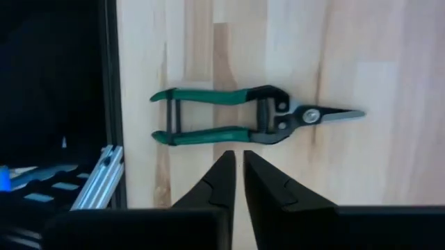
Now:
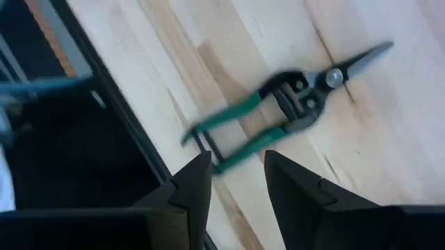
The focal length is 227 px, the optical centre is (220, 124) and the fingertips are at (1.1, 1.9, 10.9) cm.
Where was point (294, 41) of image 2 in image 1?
[297, 68]
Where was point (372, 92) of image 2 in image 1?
[330, 142]
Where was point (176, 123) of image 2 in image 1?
[156, 78]
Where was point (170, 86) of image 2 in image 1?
[168, 41]
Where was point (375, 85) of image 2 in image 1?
[336, 138]
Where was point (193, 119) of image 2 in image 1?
[174, 84]
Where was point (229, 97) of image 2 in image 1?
[217, 83]
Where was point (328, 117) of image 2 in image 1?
[288, 143]
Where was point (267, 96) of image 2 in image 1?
[251, 101]
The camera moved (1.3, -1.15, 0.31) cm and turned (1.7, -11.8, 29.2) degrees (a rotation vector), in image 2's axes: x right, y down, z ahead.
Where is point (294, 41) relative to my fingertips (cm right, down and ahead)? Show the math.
In image 1: (297, 68)
Lens distortion: small
With the camera's turn undone = (297, 68) rotated by (-1.7, 11.8, -29.2) degrees = (311, 26)
Shift in x = 311 − 294 = 17 px
Pixels from centre = 311 − 220 = 91 px
Depth = (focal length × move right − pixels from centre × move ahead) ÷ shift = (227 × 1.3 − 91 × 0.31) ÷ 17 = (295.1 − 28.21) ÷ 17 = 266.89 ÷ 17 = 15.7 cm
Right of the camera = (x − centre x) × depth ÷ focal length = (294 − 220) × 15.7 ÷ 227 = 5.1 cm
Down from the camera = (y − centre y) × depth ÷ focal length = (41 − 124) × 15.7 ÷ 227 = -5.7 cm
Offset = (right, down, depth) − fingertips = (5.1, -5.7, 15.7) − (1.1, 1.9, 10.9) = (4.0, -7.6, 4.8) cm
Between the fingers? no
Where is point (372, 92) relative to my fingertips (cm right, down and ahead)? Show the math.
In image 1: (330, 142)
Lens distortion: small
With the camera's turn undone = (330, 142) rotated by (-1.7, 11.8, -29.2) degrees = (389, 75)
Shift in x = 389 − 372 = 17 px
Pixels from centre = 389 − 220 = 169 px
Depth = (focal length × move right − pixels from centre × move ahead) ÷ shift = (227 × 1.3 − 169 × 0.31) ÷ 17 = (295.1 − 52.39) ÷ 17 = 242.71 ÷ 17 = 14.3 cm
Right of the camera = (x − centre x) × depth ÷ focal length = (372 − 220) × 14.3 ÷ 227 = 9.6 cm
Down from the camera = (y − centre y) × depth ÷ focal length = (92 − 124) × 14.3 ÷ 227 = -2.0 cm
Offset = (right, down, depth) − fingertips = (9.6, -2.0, 14.3) − (1.1, 1.9, 10.9) = (8.5, -3.9, 3.4) cm
Between the fingers? no
